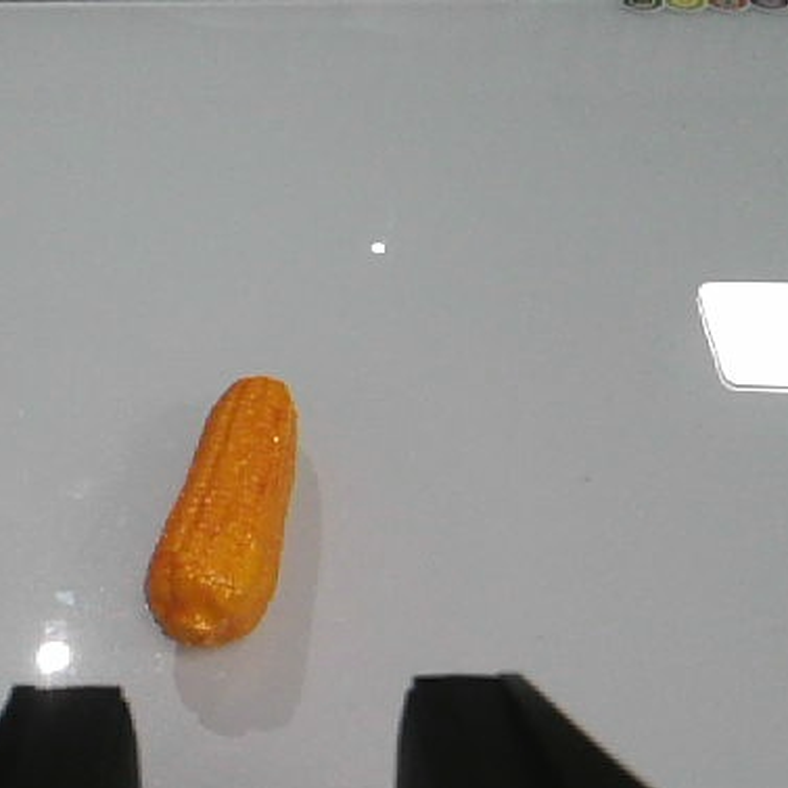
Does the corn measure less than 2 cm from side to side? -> no
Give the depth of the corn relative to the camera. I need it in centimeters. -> roughly 37.1 cm
